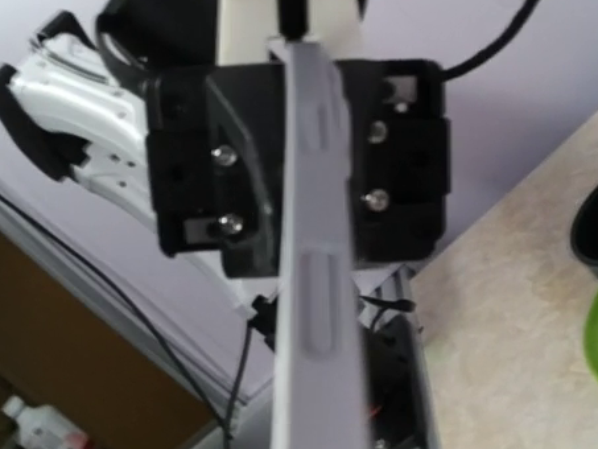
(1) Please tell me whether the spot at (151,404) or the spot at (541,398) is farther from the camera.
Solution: spot at (151,404)
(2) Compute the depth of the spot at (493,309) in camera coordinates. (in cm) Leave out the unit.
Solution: 57.0
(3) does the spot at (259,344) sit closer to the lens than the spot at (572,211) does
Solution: no
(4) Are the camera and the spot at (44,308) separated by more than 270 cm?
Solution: no
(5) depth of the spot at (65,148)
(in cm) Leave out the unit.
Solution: 52.3
